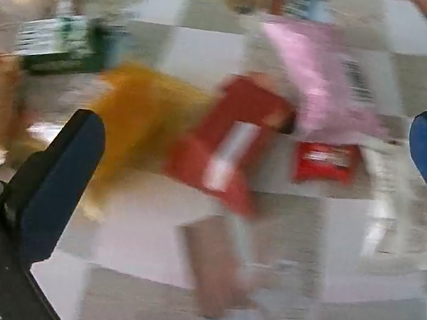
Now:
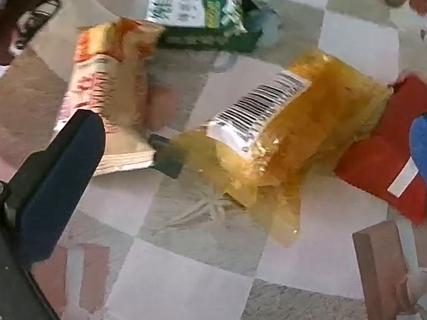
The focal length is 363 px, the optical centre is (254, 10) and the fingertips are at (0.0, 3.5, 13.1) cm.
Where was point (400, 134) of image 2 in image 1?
[214, 134]
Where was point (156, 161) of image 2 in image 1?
[8, 160]
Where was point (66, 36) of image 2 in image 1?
out of view
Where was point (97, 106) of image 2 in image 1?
out of view
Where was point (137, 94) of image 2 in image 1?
[0, 111]
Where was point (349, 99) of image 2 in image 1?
[163, 104]
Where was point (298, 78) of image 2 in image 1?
[112, 88]
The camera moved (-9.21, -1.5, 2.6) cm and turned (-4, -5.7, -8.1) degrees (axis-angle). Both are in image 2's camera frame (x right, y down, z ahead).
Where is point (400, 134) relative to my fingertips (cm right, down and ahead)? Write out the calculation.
Same point in image 1: (214, 134)
Lens distortion: too large to triangulate
Estimated depth ≈ 18.0 cm
Right of the camera ≈ 8.0 cm
Down from the camera ≈ 6.8 cm
From the fingertips = (right, down, depth) − fingertips = (8.0, 6.8, 18.0) − (0.0, 3.5, 13.1) = (8.0, 3.3, 4.9) cm
Between the fingers? no
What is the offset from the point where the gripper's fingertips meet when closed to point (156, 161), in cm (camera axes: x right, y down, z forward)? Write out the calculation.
Same point in image 1: (8, 160)
Lens distortion: too large to triangulate
Estimated depth ≈ 18.1 cm
Right of the camera ≈ -5.3 cm
Down from the camera ≈ 8.3 cm
From the fingertips = (right, down, depth) − fingertips = (-5.3, 8.3, 18.1) − (0.0, 3.5, 13.1) = (-5.3, 4.8, 5.0) cm
Between the fingers? no
